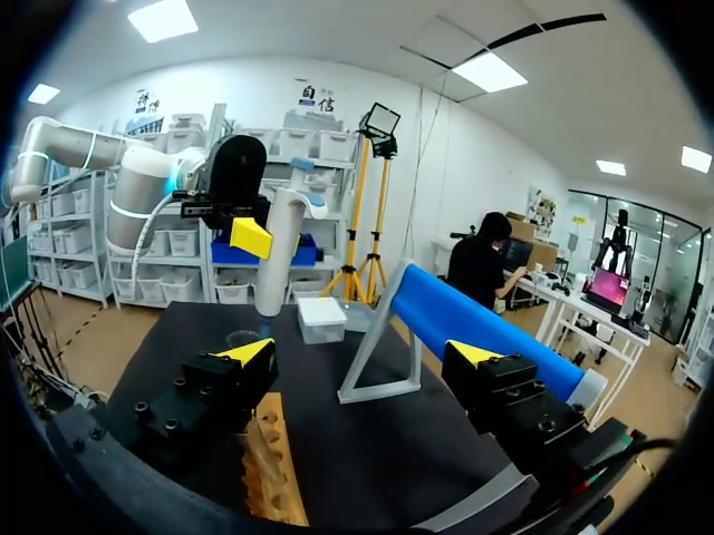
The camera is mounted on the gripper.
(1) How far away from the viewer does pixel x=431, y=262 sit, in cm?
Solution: The depth is 289.3 centimetres.
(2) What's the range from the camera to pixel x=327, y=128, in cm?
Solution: Approximately 207.9 centimetres.
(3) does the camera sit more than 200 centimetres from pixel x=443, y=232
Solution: Yes.
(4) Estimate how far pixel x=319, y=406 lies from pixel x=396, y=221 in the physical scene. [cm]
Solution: Somewhere around 237.3 centimetres.
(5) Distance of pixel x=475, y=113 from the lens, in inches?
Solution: Close to 99.5 inches.
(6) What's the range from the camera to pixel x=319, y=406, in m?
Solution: About 0.355 metres from the camera.
